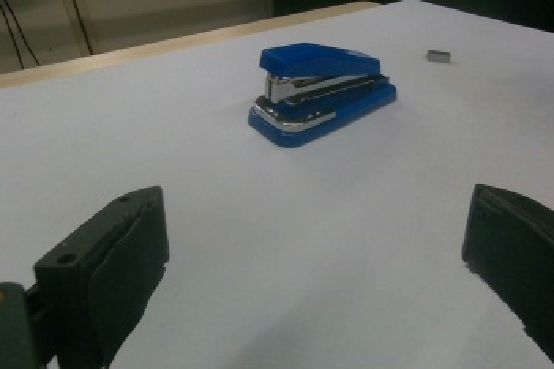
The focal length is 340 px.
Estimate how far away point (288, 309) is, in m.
0.152
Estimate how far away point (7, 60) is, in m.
1.110
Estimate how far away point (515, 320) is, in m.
0.151
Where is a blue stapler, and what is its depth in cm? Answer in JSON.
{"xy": [327, 85], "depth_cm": 26.8}
